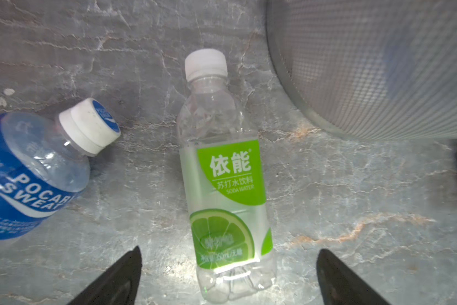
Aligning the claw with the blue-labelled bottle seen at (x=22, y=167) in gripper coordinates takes 10.9 cm to the left and 3.8 cm up.
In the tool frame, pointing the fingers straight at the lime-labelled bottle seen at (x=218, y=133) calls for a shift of 0.3 cm to the left and 4.6 cm up.
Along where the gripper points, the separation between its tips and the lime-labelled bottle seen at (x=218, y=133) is 5.2 cm.
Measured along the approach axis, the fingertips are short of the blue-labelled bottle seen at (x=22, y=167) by 2.5 cm.
